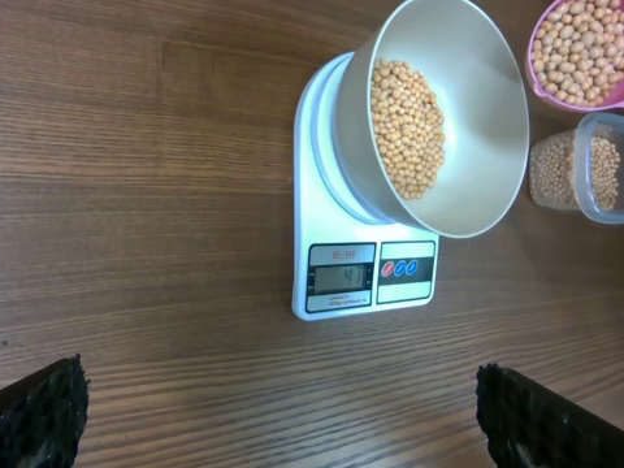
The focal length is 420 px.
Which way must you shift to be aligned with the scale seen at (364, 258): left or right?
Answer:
right
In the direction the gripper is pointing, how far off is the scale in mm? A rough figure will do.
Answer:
236
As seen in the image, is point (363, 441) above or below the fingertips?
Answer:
below
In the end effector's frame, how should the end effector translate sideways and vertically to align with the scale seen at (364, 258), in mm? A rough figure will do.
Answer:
right by 60, then down by 99
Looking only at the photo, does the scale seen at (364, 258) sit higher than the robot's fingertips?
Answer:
yes
